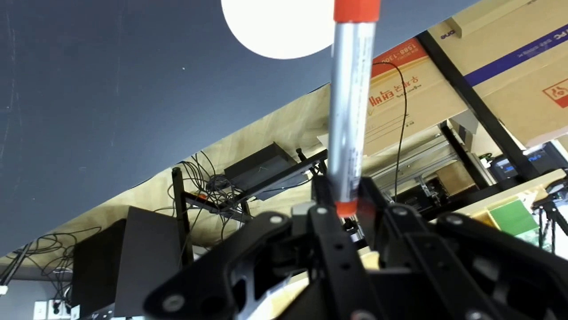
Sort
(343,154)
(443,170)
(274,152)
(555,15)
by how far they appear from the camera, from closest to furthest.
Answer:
(343,154) < (555,15) < (274,152) < (443,170)

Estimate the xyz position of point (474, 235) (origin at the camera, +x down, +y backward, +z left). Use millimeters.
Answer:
(25, -111, -64)

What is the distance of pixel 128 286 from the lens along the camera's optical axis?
1.793 metres

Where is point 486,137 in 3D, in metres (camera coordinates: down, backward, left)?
(-0.116, -1.515, -0.931)

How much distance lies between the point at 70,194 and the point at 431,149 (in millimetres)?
2447

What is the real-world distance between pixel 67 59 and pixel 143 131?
11.7cm

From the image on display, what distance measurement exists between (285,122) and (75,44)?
1.440m

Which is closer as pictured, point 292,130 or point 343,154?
point 343,154

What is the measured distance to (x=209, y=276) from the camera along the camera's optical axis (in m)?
0.091

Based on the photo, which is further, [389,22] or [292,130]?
[292,130]

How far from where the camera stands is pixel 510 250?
0.102m

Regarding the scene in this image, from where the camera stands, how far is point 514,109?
3.697ft

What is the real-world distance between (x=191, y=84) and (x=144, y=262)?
186.6 centimetres

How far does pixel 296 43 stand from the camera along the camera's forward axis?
0.187 metres

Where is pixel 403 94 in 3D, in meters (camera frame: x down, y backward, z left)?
(-0.271, -1.314, -0.475)

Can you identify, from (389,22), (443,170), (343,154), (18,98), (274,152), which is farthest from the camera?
(443,170)

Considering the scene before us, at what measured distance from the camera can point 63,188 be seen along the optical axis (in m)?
0.441

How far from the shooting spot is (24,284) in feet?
7.098

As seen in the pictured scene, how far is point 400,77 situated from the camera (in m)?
1.334

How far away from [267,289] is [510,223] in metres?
1.207

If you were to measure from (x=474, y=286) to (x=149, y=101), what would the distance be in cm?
35.1

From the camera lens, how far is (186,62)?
32.6cm

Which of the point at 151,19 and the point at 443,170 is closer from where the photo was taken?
the point at 151,19
